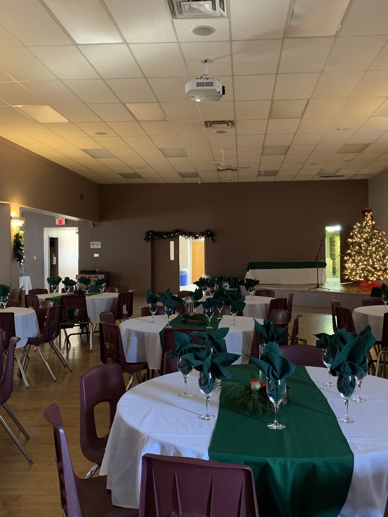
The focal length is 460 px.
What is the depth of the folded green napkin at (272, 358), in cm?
201.0
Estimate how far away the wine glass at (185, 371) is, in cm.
232.4
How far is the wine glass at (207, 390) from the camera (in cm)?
211.3
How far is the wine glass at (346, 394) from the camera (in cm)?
205.1
